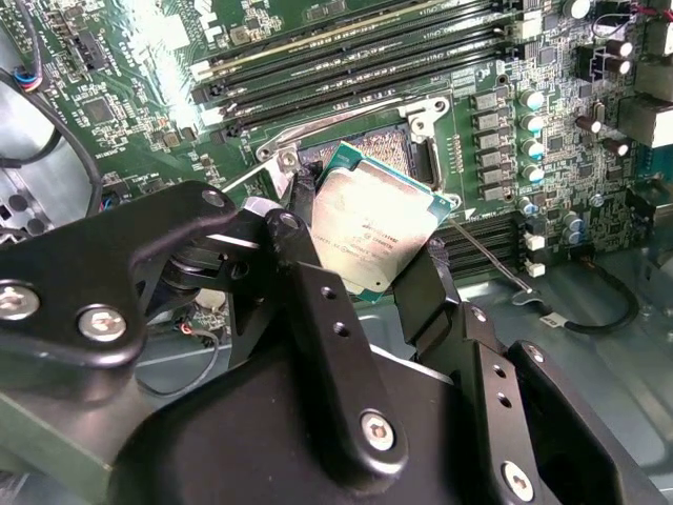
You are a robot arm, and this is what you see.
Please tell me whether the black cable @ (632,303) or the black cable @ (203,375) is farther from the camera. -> Checking the black cable @ (632,303) against the black cable @ (203,375), the farther from the camera turns out to be the black cable @ (203,375).
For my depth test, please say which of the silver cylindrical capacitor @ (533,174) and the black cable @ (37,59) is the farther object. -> Looking at the silver cylindrical capacitor @ (533,174) and the black cable @ (37,59), the one further back is the silver cylindrical capacitor.
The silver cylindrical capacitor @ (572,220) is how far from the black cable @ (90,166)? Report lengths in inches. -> The vector from the black cable @ (90,166) to the silver cylindrical capacitor @ (572,220) has a length of 10.5 inches.
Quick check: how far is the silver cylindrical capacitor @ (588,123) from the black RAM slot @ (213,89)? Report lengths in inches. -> From the silver cylindrical capacitor @ (588,123) to the black RAM slot @ (213,89) it is 7.3 inches.
